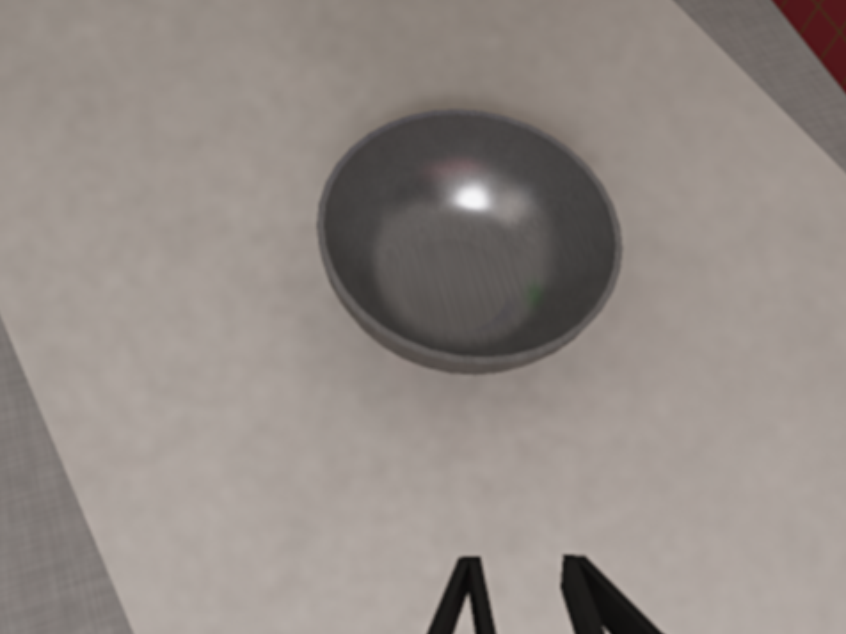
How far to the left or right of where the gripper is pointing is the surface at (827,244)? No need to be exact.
Right 21 cm
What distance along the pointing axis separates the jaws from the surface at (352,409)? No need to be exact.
23 cm
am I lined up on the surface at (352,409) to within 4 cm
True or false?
False
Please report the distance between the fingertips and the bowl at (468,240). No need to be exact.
30 cm
